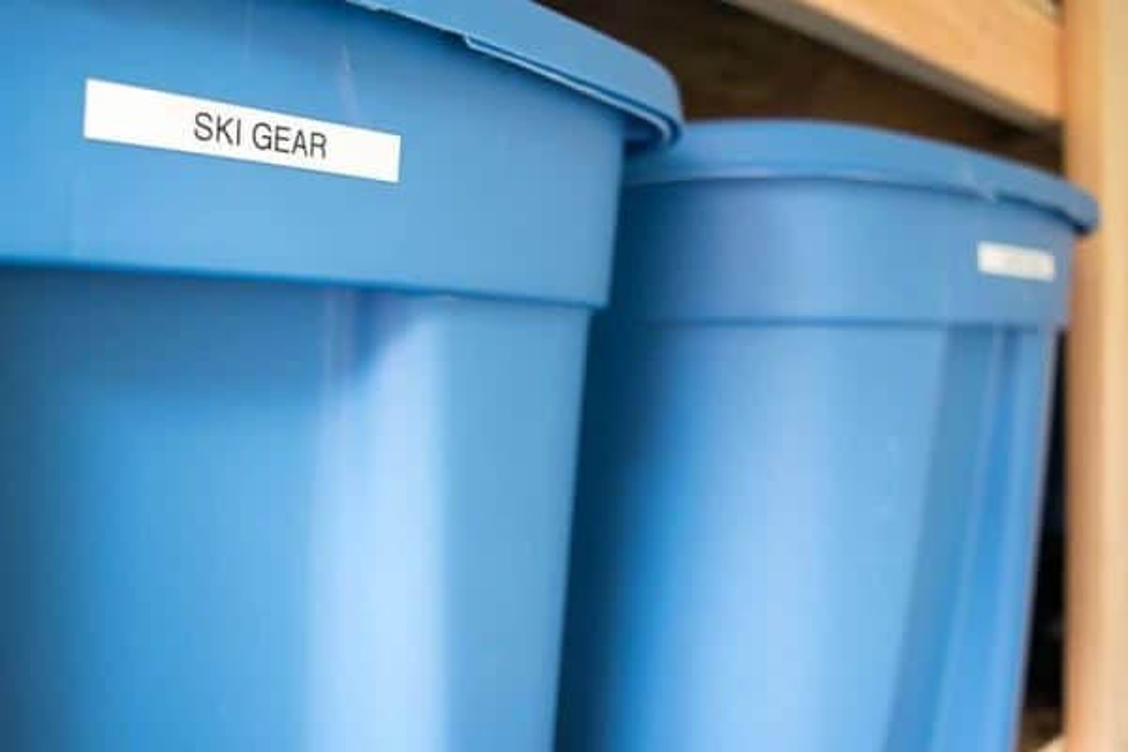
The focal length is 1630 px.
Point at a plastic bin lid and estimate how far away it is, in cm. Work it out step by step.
Location: (856, 162)
Edges: (638, 158), (1093, 200)
Apparent size = sqrt((1093 - 638)^2 + (200 - 158)^2) = 457 px
True size: about 38.0 cm
Depth = focal length * true size / apparent size = 1630 * 38.0 / 457 = 135.5 cm
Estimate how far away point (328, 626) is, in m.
1.125
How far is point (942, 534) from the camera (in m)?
1.586
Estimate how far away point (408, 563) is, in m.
1.130
